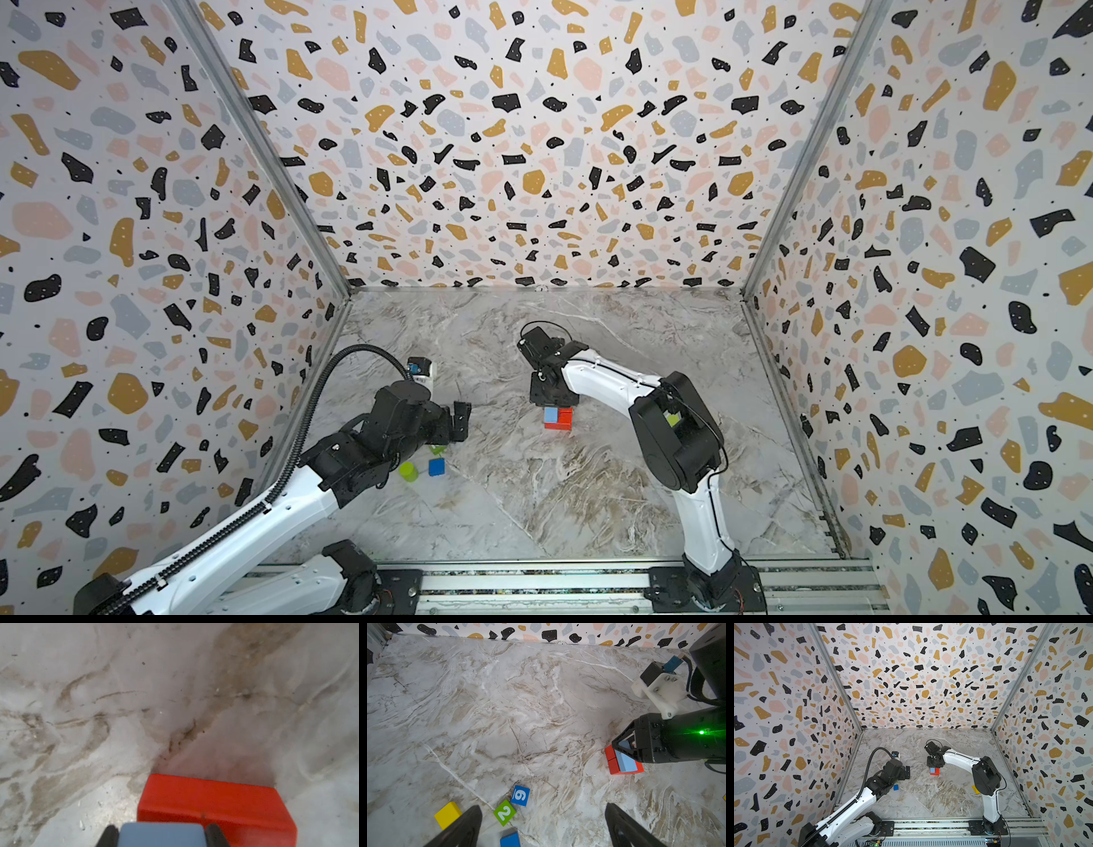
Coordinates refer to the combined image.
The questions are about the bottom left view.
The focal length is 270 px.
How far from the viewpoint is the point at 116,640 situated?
0.390 ft

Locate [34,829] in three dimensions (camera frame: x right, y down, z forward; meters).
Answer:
(-0.079, 0.047, 0.151)

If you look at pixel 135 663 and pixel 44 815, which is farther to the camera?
pixel 44 815

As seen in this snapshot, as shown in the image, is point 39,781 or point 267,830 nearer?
point 267,830

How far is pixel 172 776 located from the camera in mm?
133

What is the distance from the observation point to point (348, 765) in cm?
12.9

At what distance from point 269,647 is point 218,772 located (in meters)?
0.059

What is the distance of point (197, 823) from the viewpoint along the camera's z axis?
0.356 feet

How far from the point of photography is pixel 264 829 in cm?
10.7

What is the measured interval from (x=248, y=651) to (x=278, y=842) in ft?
0.232

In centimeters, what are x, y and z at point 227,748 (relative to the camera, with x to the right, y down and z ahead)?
(2.2, 0.5, 13.0)

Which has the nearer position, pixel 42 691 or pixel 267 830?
pixel 267 830

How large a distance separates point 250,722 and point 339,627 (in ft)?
0.174

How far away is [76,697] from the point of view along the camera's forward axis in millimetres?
128

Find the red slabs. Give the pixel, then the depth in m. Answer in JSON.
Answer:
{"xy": [233, 809], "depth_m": 0.114}

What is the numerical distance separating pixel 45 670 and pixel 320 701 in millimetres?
128

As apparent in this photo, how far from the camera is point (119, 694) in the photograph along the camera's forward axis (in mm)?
126

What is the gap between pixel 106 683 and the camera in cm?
12.5
